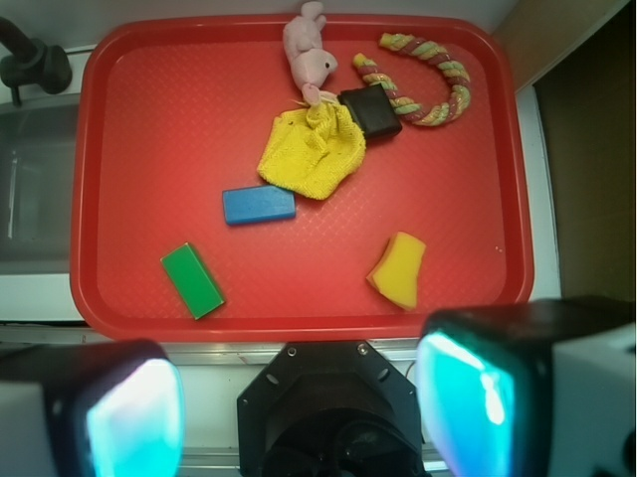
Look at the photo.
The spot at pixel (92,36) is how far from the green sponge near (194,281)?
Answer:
26.8 centimeters
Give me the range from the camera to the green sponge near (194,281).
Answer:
27.3 centimeters
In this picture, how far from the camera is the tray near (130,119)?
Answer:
29.9 centimeters
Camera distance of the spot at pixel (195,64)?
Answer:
30.7 centimeters
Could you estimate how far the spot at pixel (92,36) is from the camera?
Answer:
30.2 centimeters
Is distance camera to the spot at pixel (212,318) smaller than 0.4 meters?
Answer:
yes
